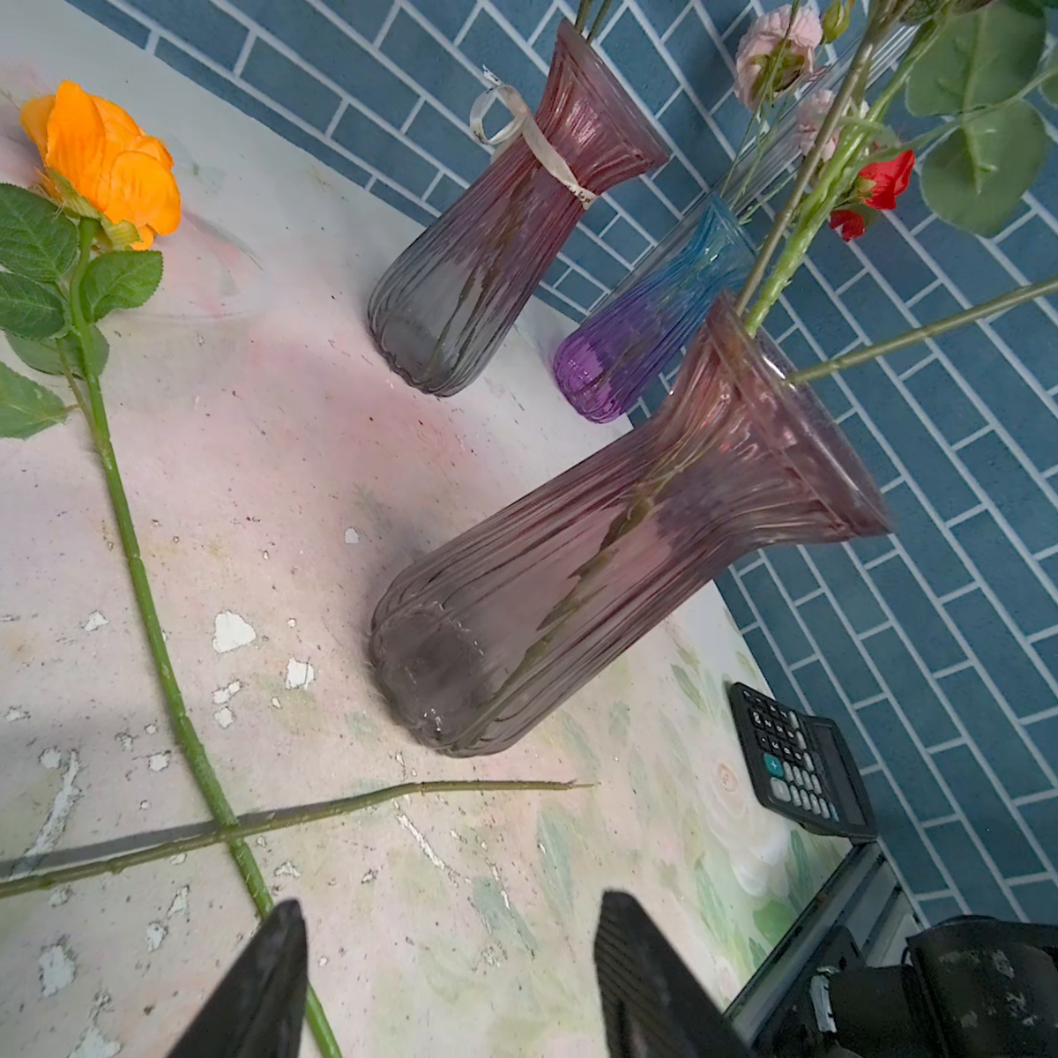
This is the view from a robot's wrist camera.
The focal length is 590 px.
After a vertical flip of this frame, where would the orange rose seen at 106,163 appear: right or left?
A. right B. left
-> B.
If someone at the camera is told to take the rightmost of the two, which do they pick, the pink rose seen at 793,56 or the vase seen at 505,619?
A. the vase B. the pink rose
-> B.
If this were one lens of a stereo pair, which would show the smaller disparity between left and right images: the pink rose seen at 793,56 or the orange rose seen at 106,163?
A. the pink rose B. the orange rose
-> A.
Which would a vertical shutter slit moving right-to-left across the frame expose first, the vase or the pink rose seen at 793,56?
A. the pink rose B. the vase
-> A.
Suppose someone insists the pink rose seen at 793,56 is not farther from the camera than the vase. Are they wrong or right?
A. wrong B. right
-> A.
